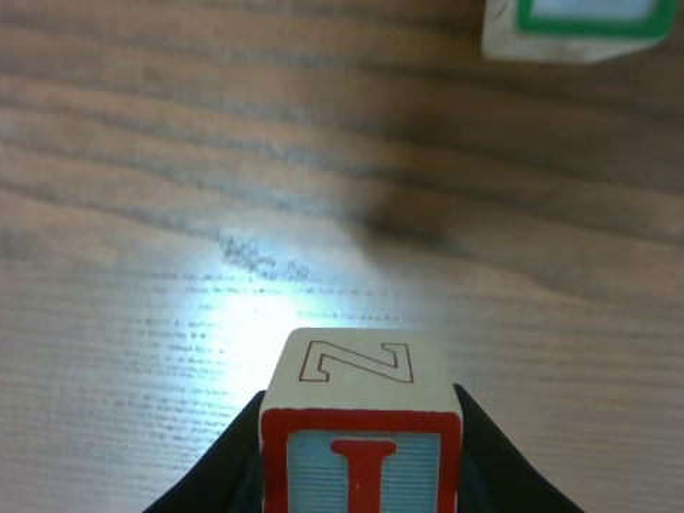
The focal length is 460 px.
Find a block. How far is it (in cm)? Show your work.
Position in the image: (361, 425)
Opposite edges: (260, 421), (460, 421)
Apparent span = 460 − 260 = 200 px
True span ≈ 3.1 cm
Distance from the camera = focal length × true span / apparent span = 460 × 3.1 / 200 = 7.1 cm
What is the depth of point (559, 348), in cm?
14.1
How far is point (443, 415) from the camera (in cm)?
7.0
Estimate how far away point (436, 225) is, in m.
0.13
